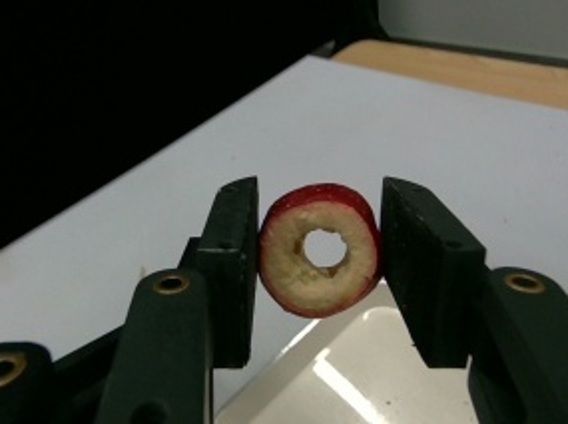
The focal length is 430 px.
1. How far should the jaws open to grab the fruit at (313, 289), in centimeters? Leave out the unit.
2.4
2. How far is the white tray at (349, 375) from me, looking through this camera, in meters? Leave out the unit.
0.243
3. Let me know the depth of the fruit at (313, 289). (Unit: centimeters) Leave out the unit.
8.4
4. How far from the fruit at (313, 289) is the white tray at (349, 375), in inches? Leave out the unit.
7.2
